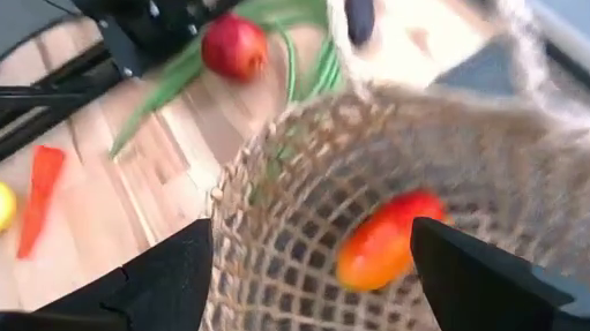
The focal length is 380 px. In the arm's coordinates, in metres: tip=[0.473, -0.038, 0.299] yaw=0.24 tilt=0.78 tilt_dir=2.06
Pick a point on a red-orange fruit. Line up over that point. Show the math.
Red-orange fruit: pixel (385, 243)
Spot straight below the gripper: (362, 296)
Gap right in the picture ≈ 0.025 m
Gap up in the picture ≈ 0.041 m
Picture right, in the arm's axes = (cos(yaw), sin(yaw)) = (cos(0.24), sin(0.24)) = (0.971, 0.238)
Picture up, in the arm's axes = (-sin(yaw), cos(yaw)) = (-0.238, 0.971)
Move = gap right × picture right + gap up × picture up = 0.025 × (0.971, 0.238) + 0.041 × (-0.238, 0.971) = (0.015, 0.046) m
Target = tip + move = (0.473, -0.038) + (0.015, 0.046) = (0.488, 0.008) m
Length of the move = √(0.015² + 0.046²) = 0.048 m
Lined up already (within 0.02 m)? 0.048 ≥ 0.02, so no
